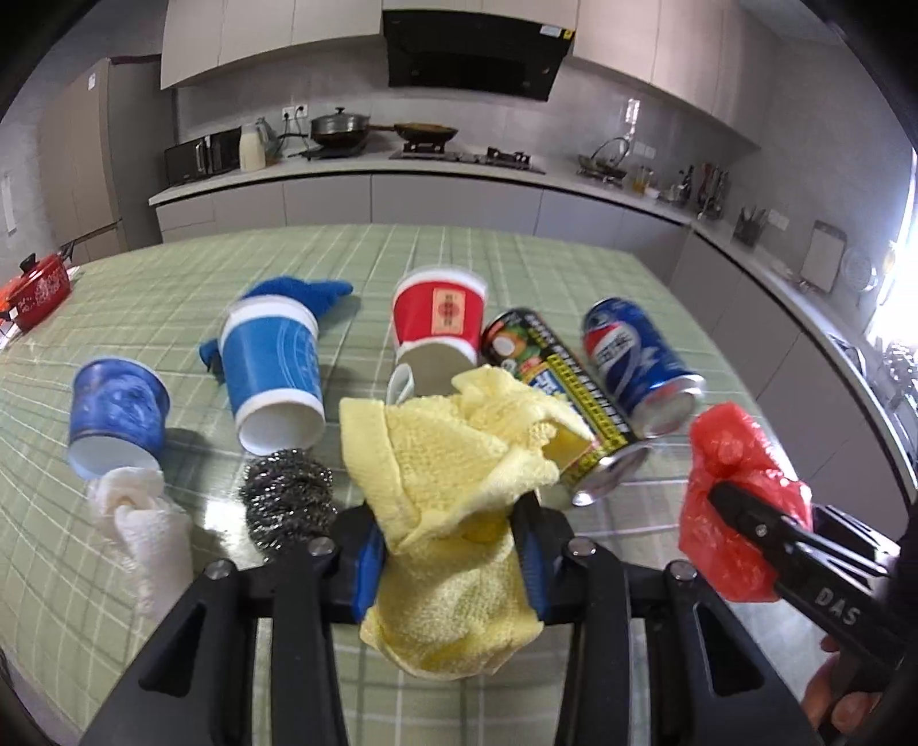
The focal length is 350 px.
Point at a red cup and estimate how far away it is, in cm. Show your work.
Pixel: (438, 304)
Endpoints: (394, 331), (480, 331)
Size in the image = 480 − 394 = 86 px
Physical size ≈ 5.7 cm
Distance = focal length × physical size / size in the image = 350 × 5.7 / 86 = 23.2 cm
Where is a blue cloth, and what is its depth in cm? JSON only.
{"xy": [323, 294], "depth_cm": 28.8}
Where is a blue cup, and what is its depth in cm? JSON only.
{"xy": [269, 335], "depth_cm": 18.8}
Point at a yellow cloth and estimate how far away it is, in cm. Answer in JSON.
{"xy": [441, 470], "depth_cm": 10.3}
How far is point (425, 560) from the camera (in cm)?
9.6
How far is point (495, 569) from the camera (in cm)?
10.5
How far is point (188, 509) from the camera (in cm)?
15.9
